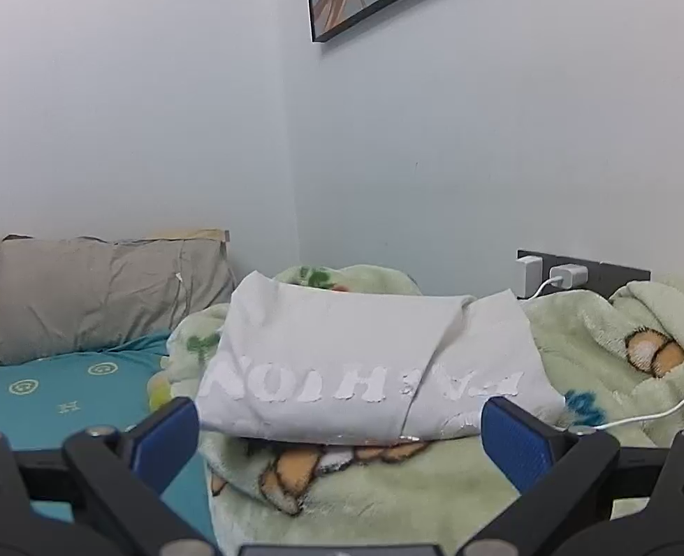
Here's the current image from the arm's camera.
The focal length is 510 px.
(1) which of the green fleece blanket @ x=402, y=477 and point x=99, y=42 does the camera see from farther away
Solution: Point x=99, y=42.
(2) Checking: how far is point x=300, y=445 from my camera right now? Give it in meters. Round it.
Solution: Approximately 0.39 m.
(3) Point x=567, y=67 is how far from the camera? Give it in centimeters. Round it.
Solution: Approximately 68 cm.
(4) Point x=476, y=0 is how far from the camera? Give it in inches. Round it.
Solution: Approximately 32 in.
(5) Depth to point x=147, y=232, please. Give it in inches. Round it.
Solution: Approximately 59 in.
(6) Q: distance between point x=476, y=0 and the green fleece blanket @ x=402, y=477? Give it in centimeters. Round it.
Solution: Approximately 82 cm.
